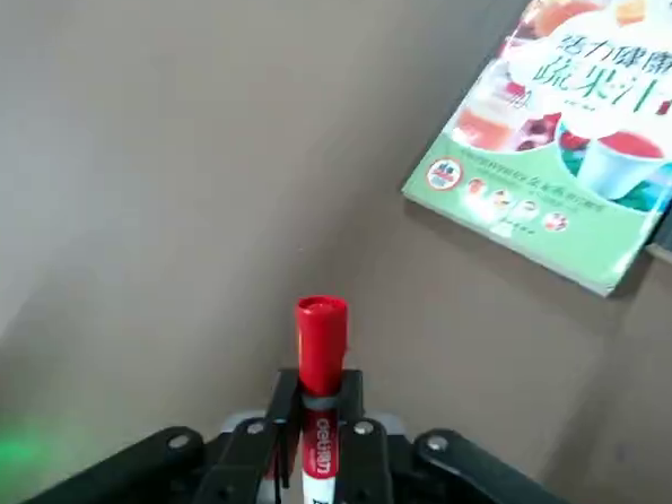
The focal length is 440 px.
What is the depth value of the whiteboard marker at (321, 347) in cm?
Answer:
~14.0 cm
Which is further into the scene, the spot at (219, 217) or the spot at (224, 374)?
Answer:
The spot at (219, 217)
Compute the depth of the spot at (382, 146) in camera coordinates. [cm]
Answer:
~40.0 cm
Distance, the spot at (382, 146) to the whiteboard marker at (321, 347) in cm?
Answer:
~29.3 cm
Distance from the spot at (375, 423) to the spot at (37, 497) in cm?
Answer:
~7.2 cm
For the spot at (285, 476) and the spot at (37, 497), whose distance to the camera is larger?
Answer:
The spot at (285, 476)
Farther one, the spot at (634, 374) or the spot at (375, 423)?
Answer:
The spot at (634, 374)
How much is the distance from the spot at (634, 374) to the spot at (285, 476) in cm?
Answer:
~25.3 cm
